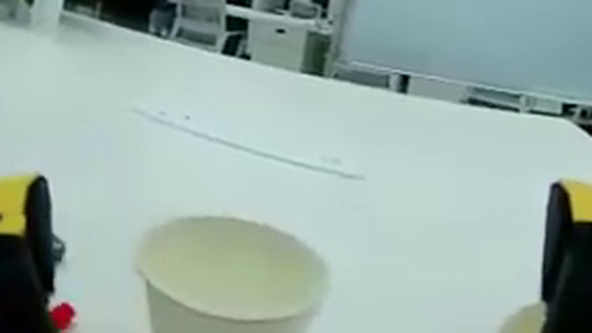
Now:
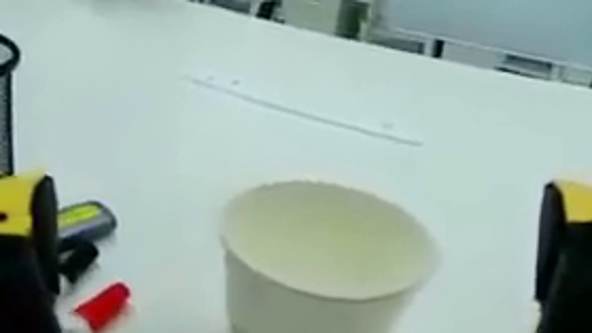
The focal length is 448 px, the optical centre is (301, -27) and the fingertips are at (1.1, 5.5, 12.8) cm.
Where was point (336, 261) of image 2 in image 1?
[236, 286]
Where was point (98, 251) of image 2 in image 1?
[56, 272]
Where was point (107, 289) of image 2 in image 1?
[55, 308]
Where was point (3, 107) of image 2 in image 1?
out of view
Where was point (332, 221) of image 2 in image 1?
[240, 252]
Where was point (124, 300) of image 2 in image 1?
[69, 318]
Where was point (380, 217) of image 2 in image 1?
[278, 248]
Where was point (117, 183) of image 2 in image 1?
[72, 214]
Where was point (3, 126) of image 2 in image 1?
out of view
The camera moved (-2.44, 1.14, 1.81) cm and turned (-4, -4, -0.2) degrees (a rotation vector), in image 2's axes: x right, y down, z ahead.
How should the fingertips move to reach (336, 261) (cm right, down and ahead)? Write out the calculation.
Same point in image 1: (236, 286)
Lens distortion: too large to triangulate
Depth ≈ 11.9 cm
Right of the camera ≈ 1.1 cm
Down from the camera ≈ 9.0 cm
Offset = (right, down, depth) - fingertips = (1.1, 9.0, 11.9) - (1.1, 5.5, 12.8) = (0.0, 3.5, -0.9) cm
Between the fingers? no
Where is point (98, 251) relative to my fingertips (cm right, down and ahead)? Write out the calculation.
Same point in image 1: (56, 272)
Lens distortion: too large to triangulate
Depth ≈ 17.5 cm
Right of the camera ≈ -10.2 cm
Down from the camera ≈ 13.9 cm
Offset = (right, down, depth) - fingertips = (-10.2, 13.9, 17.5) - (1.1, 5.5, 12.8) = (-11.3, 8.4, 4.7) cm
Between the fingers? no
